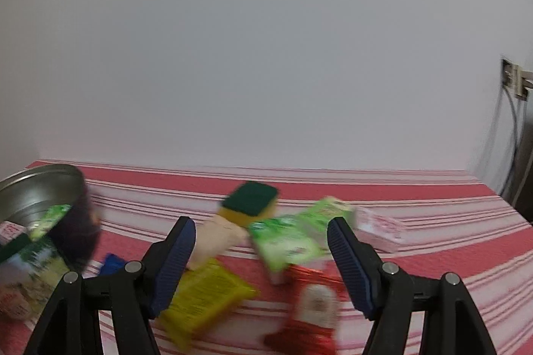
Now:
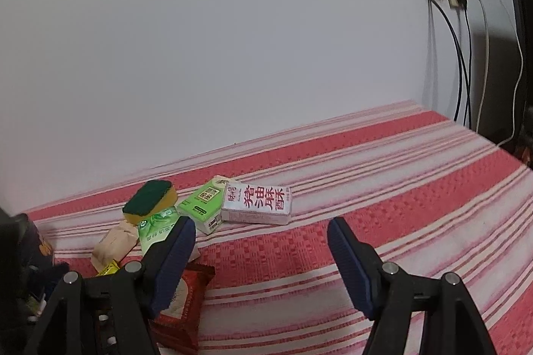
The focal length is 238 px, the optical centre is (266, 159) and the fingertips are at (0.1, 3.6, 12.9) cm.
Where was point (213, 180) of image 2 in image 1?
[328, 200]
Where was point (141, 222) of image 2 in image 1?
[254, 223]
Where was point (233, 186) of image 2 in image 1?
[362, 210]
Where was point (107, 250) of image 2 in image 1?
[203, 244]
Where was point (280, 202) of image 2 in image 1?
[397, 232]
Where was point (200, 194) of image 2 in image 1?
[319, 210]
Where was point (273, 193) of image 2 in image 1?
[393, 223]
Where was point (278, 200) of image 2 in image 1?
[396, 230]
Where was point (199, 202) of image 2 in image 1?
[322, 217]
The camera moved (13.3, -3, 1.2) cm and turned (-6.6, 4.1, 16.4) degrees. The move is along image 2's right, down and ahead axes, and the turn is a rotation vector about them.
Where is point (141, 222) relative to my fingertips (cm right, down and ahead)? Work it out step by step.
Match in image 1: (254, 223)
Lens distortion: too large to triangulate
Estimated depth ≈ 23.7 cm
Right of the camera ≈ -14.2 cm
Down from the camera ≈ 7.2 cm
Offset = (right, down, depth) - fingertips = (-14.2, 7.2, 23.7) - (0.1, 3.6, 12.9) = (-14.3, 3.6, 10.8) cm
Is that point where the fingertips would close? no
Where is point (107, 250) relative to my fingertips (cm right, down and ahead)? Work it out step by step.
Match in image 1: (203, 244)
Lens distortion: too large to triangulate
Estimated depth ≈ 22.7 cm
Right of the camera ≈ -19.4 cm
Down from the camera ≈ 11.1 cm
Offset = (right, down, depth) - fingertips = (-19.4, 11.1, 22.7) - (0.1, 3.6, 12.9) = (-19.5, 7.5, 9.8) cm
Is that point where the fingertips would close? no
